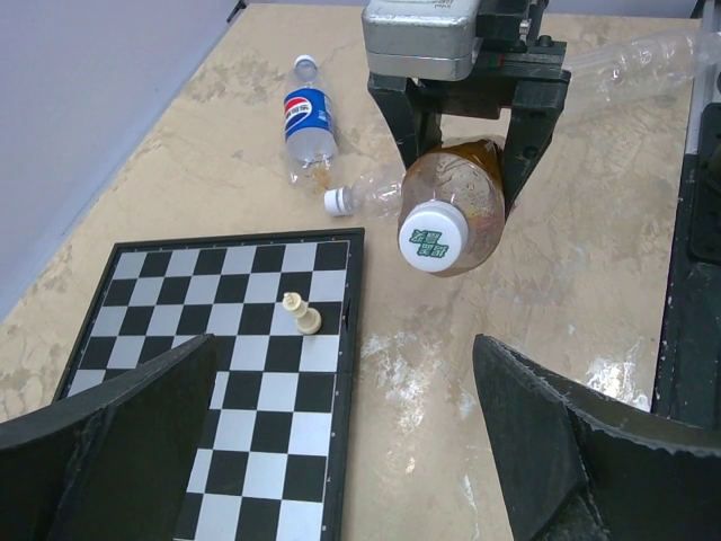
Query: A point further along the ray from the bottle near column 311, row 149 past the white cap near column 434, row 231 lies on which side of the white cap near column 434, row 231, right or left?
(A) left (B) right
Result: B
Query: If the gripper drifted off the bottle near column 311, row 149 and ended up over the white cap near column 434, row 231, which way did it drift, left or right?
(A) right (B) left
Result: A
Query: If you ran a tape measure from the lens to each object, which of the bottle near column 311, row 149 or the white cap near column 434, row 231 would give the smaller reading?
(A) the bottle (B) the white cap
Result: B
